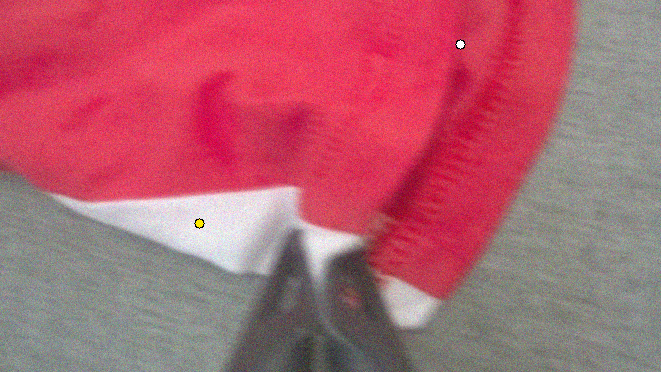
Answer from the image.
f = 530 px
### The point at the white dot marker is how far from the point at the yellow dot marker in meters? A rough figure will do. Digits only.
0.07

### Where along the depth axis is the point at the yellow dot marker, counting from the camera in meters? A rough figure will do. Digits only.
0.11

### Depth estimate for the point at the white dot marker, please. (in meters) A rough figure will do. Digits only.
0.11

